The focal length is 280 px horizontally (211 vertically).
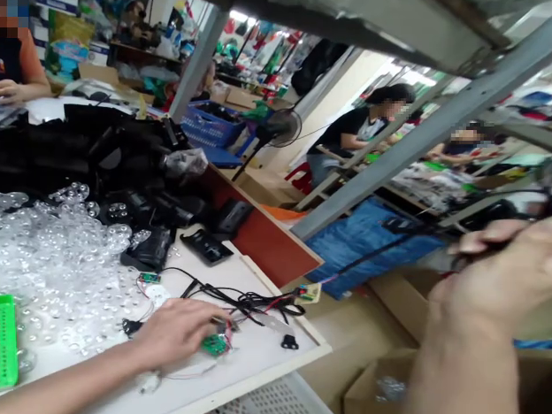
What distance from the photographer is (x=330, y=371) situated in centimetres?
154.9

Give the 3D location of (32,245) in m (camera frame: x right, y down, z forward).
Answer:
(-0.355, 0.069, 0.327)

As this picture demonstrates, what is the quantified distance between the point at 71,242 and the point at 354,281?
71.51 inches

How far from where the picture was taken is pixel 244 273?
2.034ft

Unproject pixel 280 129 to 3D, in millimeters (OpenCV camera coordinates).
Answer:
(-4, -635, 2081)

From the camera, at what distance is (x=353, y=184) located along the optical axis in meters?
0.60

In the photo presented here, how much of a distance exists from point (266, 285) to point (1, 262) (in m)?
0.50

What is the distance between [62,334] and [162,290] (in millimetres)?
192

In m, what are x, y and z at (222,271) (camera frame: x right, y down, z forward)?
(-0.104, 0.177, 0.589)

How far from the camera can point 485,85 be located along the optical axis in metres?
0.51

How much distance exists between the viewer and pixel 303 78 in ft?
9.40

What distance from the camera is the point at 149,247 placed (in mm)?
478

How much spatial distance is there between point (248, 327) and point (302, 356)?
0.353 ft

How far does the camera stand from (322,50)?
2869 millimetres

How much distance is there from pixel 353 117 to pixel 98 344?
3.15 metres

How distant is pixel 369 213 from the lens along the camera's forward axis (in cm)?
208.8

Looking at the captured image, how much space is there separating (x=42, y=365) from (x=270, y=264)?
0.51m

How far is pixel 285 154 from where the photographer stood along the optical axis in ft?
12.36
